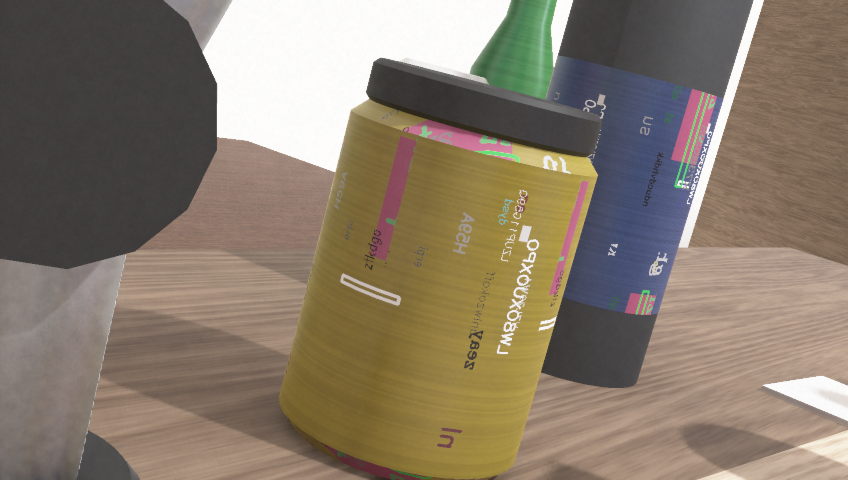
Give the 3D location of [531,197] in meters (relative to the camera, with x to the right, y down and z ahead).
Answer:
(0.034, -0.014, 0.346)

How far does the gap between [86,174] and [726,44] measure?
407 mm

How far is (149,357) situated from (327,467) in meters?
0.100

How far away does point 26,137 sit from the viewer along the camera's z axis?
0.610 feet

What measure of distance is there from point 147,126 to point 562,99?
376mm

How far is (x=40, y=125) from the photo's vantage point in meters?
0.186

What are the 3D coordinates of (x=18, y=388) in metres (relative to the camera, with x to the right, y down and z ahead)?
(-0.076, 0.028, 0.205)

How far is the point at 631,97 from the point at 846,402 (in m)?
0.258

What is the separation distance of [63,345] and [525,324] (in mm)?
184

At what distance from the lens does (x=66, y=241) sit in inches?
7.59

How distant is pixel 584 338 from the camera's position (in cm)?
54.4

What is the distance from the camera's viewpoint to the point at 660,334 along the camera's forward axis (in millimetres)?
725

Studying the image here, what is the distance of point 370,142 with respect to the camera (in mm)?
355

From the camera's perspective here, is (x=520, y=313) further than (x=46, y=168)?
Yes

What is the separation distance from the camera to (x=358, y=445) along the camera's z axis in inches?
14.09

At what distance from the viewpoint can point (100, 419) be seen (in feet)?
1.149

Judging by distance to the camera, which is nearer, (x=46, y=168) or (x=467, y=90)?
(x=46, y=168)

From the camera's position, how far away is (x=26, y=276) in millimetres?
200

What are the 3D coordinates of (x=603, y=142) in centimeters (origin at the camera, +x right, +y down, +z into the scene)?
(8.7, -4.7, 53.0)

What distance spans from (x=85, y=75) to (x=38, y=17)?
0.012 meters
